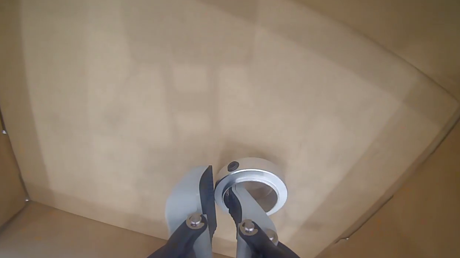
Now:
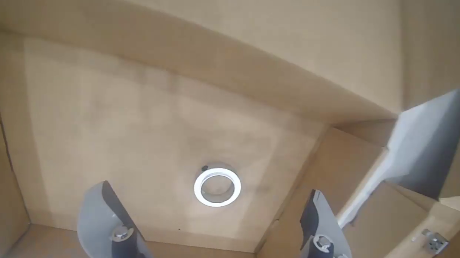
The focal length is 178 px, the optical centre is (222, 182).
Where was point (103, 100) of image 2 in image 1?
[120, 30]
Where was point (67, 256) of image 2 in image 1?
[65, 248]
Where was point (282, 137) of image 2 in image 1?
[388, 117]
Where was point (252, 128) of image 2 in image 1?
[345, 95]
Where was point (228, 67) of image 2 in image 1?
out of view
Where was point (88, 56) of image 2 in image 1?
out of view
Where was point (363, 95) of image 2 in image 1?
out of view
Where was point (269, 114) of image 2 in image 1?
[378, 75]
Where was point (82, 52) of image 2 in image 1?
out of view
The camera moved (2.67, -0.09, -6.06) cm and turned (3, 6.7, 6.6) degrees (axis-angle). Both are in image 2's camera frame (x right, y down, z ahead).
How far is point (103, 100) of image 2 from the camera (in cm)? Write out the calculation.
In image 1: (120, 30)
Lens distortion: too large to triangulate
Estimated depth: about 15.0 cm
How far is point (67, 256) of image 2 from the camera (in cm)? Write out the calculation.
In image 1: (65, 248)
Lens distortion: too large to triangulate
Estimated depth: about 19.0 cm
